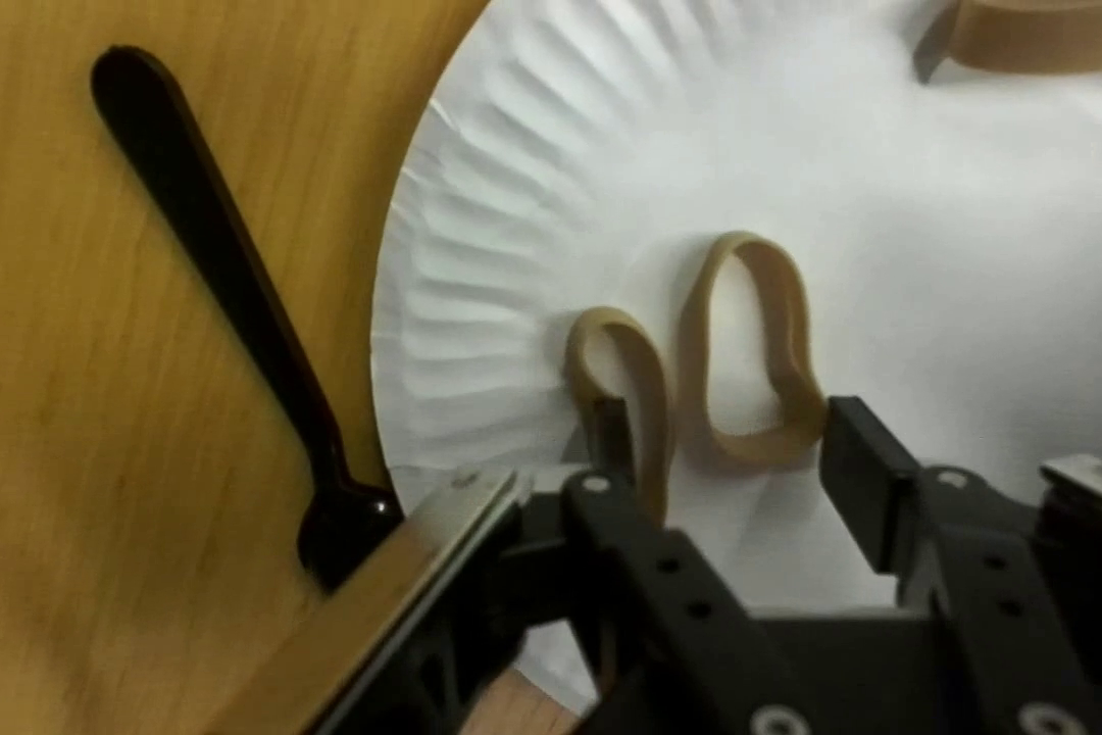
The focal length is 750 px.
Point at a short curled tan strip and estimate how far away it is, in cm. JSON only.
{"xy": [769, 447], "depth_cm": 17.8}
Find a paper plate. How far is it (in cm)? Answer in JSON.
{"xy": [1009, 215], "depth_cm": 16.3}
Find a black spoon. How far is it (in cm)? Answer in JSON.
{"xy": [352, 517], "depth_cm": 17.6}
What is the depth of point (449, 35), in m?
0.151
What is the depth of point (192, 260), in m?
0.163
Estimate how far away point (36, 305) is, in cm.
16.7
